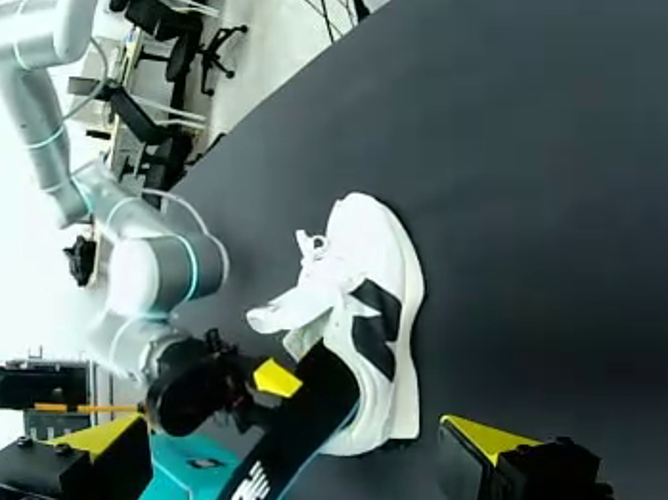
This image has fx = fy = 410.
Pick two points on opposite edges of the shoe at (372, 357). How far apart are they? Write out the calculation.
Physical size: about 25.8 cm
Opposite edges: (302, 232), (416, 436)
Apparent size = sqrt((416 - 302)^2 + (436 - 232)^2) = 234 px
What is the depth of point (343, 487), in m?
0.477
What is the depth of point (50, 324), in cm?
278.4
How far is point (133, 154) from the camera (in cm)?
293.2
